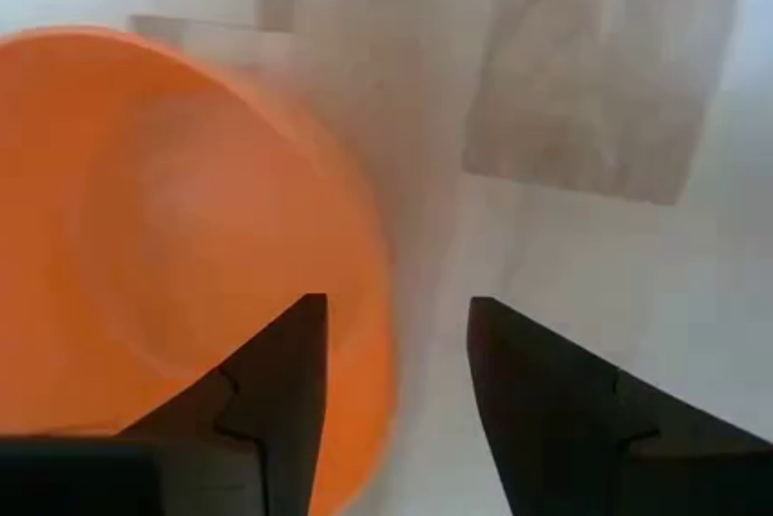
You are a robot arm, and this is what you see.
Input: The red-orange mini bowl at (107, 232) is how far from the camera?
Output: 16.8cm
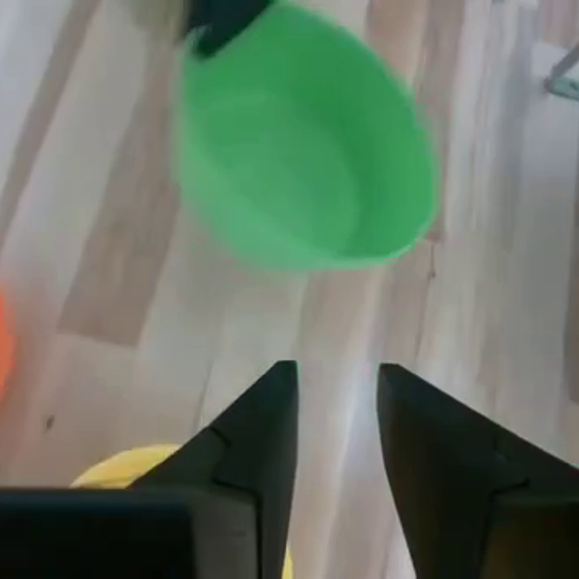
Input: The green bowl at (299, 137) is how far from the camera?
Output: 28.1cm
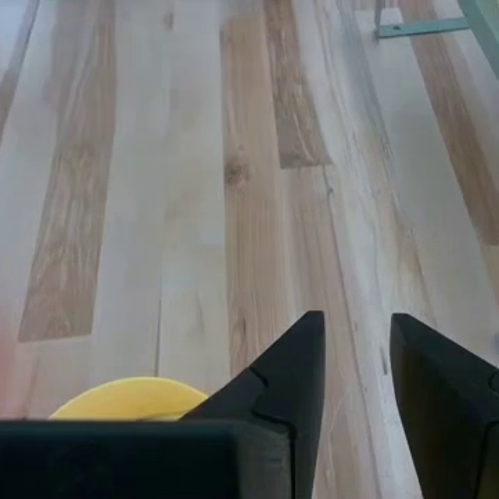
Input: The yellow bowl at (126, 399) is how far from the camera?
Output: 23.1cm
